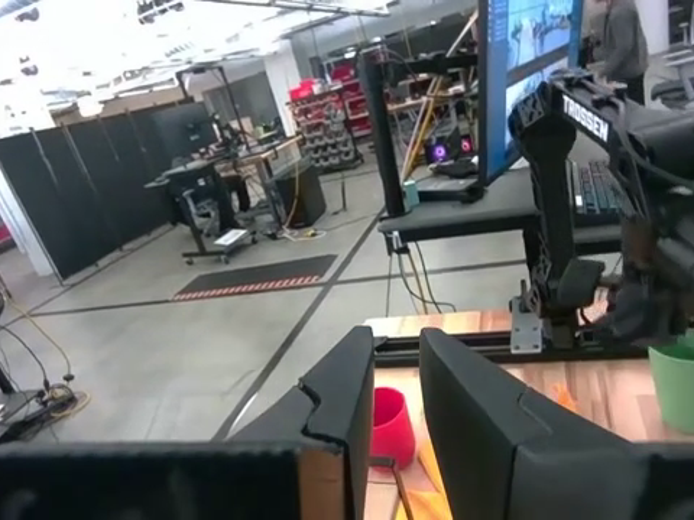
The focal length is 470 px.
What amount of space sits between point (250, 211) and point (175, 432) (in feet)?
10.503

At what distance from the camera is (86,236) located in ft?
16.883

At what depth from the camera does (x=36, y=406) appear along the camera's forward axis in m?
2.741

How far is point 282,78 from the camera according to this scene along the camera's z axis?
5765 millimetres

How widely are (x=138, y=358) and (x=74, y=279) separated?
267.6cm

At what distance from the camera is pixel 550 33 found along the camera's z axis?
4.120 feet

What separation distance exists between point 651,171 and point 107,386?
3.154m

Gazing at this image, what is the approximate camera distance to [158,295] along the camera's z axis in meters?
4.105

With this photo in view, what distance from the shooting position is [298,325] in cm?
290.4

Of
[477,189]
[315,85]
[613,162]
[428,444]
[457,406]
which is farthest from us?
[315,85]

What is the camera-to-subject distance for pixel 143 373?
2.890 metres

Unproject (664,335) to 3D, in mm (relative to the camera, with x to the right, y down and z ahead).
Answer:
(298, 71, 431)

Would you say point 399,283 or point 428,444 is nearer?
point 428,444

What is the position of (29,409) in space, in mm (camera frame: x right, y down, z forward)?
(-1842, 869, 2709)

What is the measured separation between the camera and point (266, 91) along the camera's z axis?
576.9 cm

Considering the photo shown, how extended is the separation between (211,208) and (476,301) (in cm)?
325.2

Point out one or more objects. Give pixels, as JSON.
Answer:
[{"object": "person", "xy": [623, 45]}]

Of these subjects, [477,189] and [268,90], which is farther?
[268,90]
